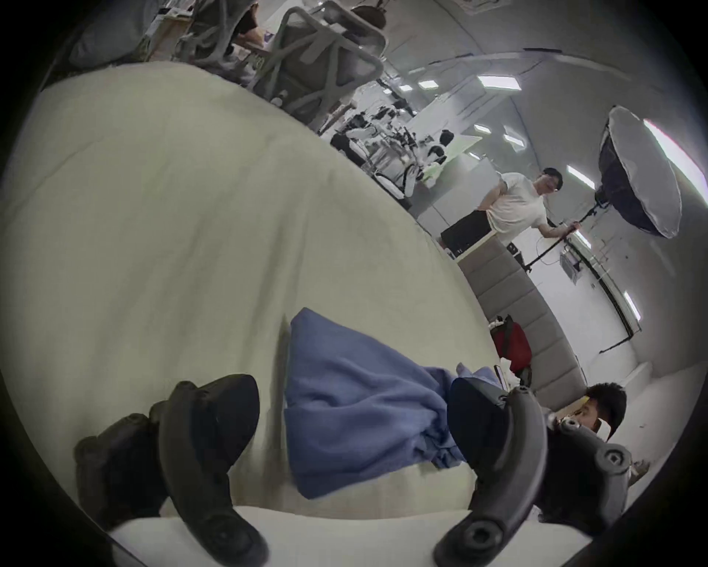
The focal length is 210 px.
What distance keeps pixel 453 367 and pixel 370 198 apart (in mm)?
531

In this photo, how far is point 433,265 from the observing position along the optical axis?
27.92 inches

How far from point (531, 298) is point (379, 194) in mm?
951

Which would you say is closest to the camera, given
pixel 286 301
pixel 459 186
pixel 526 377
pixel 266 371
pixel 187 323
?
pixel 187 323

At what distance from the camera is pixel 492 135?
14.578 ft

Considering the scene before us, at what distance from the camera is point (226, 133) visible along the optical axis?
0.835ft

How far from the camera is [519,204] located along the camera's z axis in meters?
1.276

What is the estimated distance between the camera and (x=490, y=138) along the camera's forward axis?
14.891 feet

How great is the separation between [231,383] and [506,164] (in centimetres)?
825.6

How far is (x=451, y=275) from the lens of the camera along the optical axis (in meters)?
0.889

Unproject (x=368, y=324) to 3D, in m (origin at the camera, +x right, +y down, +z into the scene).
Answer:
(0.016, 0.046, 0.237)

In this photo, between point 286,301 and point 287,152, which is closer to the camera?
point 286,301

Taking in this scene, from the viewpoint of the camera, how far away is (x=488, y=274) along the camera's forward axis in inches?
44.38

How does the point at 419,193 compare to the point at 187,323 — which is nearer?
the point at 187,323

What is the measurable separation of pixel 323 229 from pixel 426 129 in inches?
228.00

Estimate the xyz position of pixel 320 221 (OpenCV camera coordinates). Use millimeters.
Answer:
(-50, -93, 300)

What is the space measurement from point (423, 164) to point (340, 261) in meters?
2.856

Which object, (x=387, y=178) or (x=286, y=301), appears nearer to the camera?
(x=286, y=301)

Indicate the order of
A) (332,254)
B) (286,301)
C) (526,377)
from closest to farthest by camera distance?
(286,301) < (332,254) < (526,377)

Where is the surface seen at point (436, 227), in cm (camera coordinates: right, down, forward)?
(134.5, -93.2, 323.0)

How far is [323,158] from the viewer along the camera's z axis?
0.544 meters

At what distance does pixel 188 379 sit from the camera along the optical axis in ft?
0.280

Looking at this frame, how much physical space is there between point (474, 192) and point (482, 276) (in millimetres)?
2384
